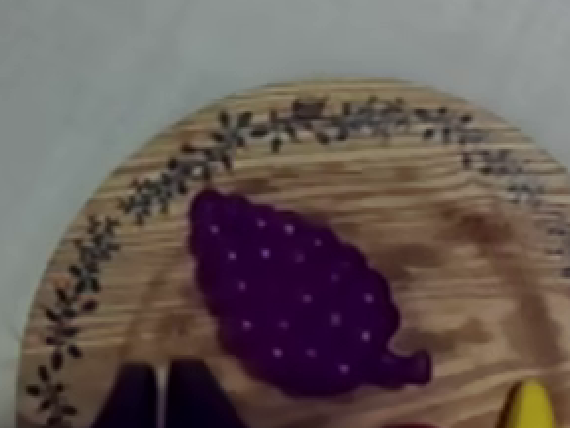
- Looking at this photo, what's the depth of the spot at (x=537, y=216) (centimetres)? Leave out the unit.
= 37.7
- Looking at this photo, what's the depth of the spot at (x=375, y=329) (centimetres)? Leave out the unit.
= 33.3
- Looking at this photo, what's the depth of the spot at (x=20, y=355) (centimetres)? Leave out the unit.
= 37.3
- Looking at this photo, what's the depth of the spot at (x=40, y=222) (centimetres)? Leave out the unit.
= 39.7
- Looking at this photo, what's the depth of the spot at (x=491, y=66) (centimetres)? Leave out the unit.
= 40.1
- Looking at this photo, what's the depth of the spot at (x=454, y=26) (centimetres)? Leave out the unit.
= 40.6
